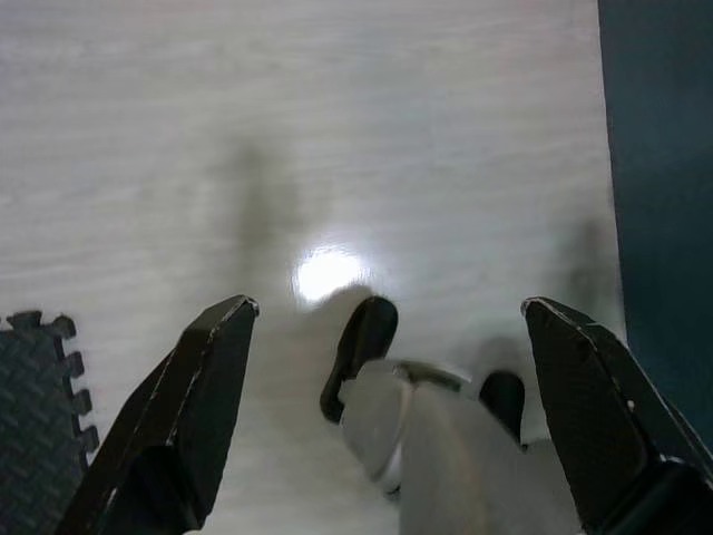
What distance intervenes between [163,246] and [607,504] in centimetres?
65.0

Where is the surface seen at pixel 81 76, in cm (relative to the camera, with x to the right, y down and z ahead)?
(-38.0, -25.2, 61.3)

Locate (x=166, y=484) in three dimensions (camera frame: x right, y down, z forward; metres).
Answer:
(-0.031, 0.035, 0.071)

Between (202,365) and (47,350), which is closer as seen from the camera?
(202,365)

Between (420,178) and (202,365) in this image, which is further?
(420,178)

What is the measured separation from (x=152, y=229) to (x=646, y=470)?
664 millimetres

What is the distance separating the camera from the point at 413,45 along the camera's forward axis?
0.659 metres

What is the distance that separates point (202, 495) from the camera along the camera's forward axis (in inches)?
3.04

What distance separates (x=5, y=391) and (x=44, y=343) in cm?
8.3

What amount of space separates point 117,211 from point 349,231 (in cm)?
32.4

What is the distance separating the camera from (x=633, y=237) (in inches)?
27.24

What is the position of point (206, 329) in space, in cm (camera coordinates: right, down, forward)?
(-2.9, 1.3, 8.5)

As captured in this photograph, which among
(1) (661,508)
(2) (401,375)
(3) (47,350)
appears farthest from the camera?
(3) (47,350)

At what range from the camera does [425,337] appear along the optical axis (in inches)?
26.93

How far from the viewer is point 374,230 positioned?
66.7cm

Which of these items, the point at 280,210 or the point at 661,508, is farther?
the point at 280,210

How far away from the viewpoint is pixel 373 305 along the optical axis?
2.120ft

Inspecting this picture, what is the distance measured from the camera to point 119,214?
0.628m

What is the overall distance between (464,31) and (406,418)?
59.4 centimetres

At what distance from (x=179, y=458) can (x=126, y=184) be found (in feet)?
2.125

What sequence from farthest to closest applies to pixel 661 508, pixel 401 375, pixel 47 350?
pixel 47 350 > pixel 401 375 > pixel 661 508

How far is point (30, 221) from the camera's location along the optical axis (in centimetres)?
61.4

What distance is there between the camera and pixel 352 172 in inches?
25.97
